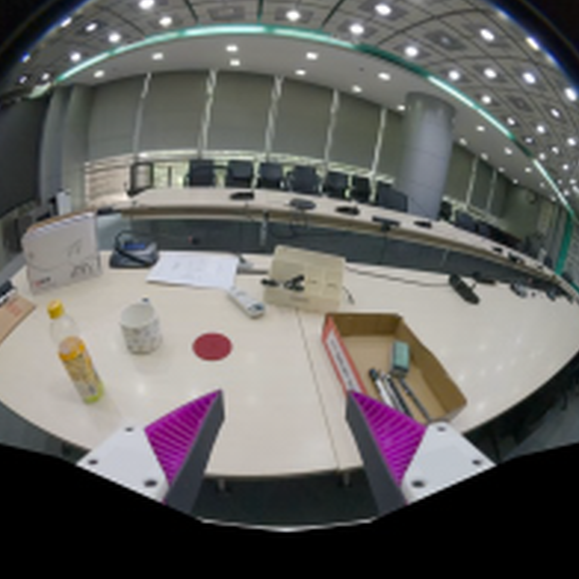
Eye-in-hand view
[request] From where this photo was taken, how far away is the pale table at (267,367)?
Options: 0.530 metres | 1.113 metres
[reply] 0.530 metres
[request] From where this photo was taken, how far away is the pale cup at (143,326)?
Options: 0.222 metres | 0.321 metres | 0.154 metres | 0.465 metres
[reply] 0.465 metres
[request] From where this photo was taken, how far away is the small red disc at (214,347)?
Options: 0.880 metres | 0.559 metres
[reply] 0.559 metres
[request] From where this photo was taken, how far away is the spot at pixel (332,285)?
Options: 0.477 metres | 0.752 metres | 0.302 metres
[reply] 0.752 metres
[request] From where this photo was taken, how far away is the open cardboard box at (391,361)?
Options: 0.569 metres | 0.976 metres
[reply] 0.569 metres
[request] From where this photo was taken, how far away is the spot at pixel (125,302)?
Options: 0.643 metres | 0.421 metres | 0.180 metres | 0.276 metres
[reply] 0.643 metres
